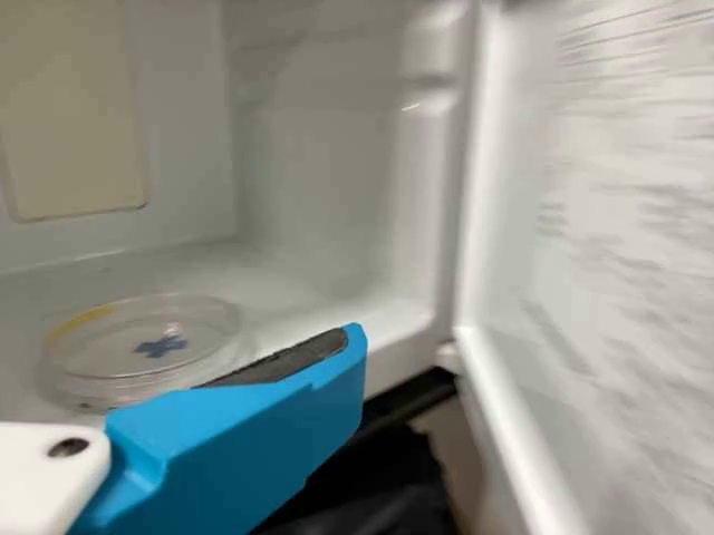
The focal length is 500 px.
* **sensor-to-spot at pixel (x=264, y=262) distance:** 438 mm
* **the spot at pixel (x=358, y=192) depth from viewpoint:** 349 mm
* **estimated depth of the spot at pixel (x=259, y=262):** 438 mm
